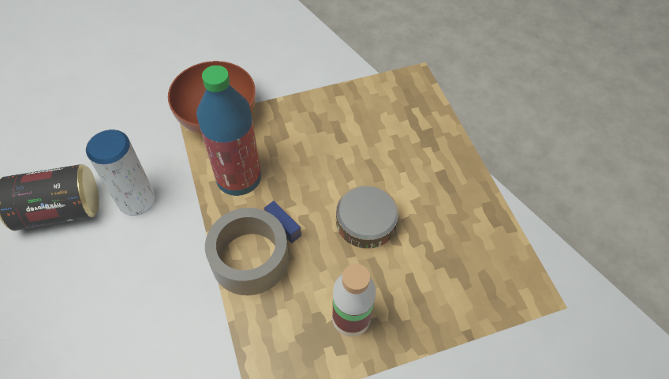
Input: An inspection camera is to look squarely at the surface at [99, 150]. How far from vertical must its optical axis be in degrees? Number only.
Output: 0
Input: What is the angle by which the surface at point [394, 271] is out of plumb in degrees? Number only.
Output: 90
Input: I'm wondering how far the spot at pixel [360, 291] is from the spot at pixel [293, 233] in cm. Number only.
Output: 17.6
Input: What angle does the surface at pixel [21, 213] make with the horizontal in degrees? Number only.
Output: 60
